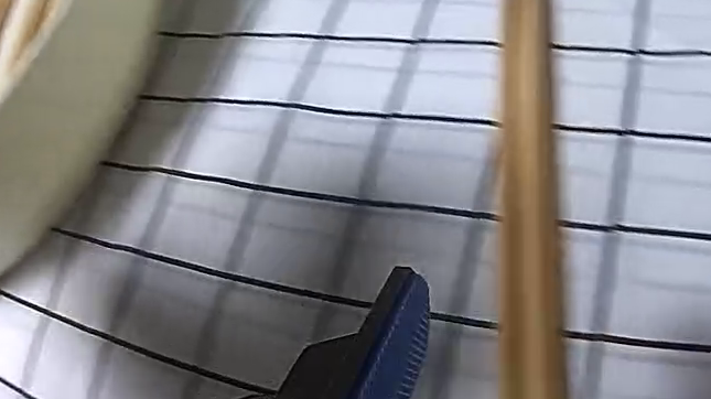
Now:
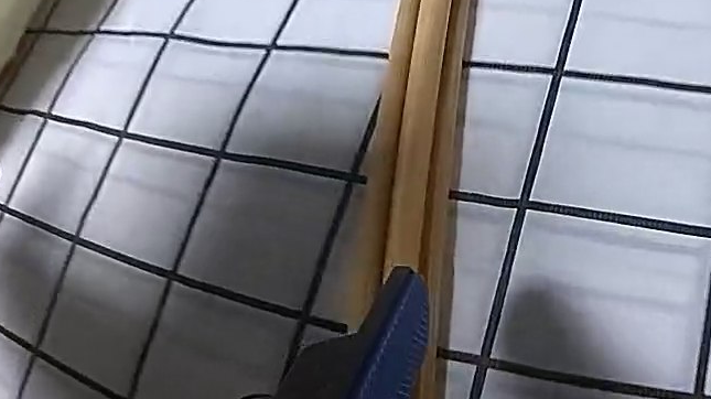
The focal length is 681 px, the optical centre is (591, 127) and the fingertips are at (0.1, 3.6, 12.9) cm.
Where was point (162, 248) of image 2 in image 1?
[311, 278]
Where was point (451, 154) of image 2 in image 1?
[550, 195]
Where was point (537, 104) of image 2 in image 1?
[609, 156]
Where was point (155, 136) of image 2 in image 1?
[296, 189]
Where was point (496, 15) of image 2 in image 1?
[571, 90]
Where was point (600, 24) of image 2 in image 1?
[649, 96]
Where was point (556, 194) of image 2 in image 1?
[630, 219]
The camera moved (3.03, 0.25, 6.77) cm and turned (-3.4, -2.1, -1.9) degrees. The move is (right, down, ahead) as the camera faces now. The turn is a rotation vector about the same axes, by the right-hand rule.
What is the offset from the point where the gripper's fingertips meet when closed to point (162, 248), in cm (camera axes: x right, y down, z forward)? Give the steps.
In image 1: (311, 278)
Lens distortion: too large to triangulate
Depth by eye ≈ 16.3 cm
Right of the camera ≈ -12.2 cm
Down from the camera ≈ 3.4 cm
From the fingertips = (right, down, depth) - fingertips = (-12.2, 3.4, 16.3) - (0.1, 3.6, 12.9) = (-12.3, -0.2, 3.4) cm
Between the fingers? no
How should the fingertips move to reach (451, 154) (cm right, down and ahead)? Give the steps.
In image 1: (550, 195)
Lens distortion: small
With the camera's turn undone = (550, 195) rotated by (3.4, 2.1, 1.9) degrees = (574, 153)
Disparity in x = 574 - 451 = 123 px
Pixels from centre = 574 - 591 = -17 px
Depth = (focal length * move right - pixels from centre * move ahead) / disparity = (681 * 3.03 - (-17) * 6.77) / 123 = (2063.43 - (-115.09)) / 123 = 2178.52 / 123 = 17.7 cm
Right of the camera = (x - centre x) * depth / focal length = (451 - 591) * 17.7 / 681 = -3.6 cm
Down from the camera = (y - centre y) * depth / focal length = (154 - 127) * 17.7 / 681 = 0.7 cm
From the fingertips = (right, down, depth) - fingertips = (-3.6, 0.7, 17.7) - (0.1, 3.6, 12.9) = (-3.7, -2.9, 4.8) cm
Between the fingers? no
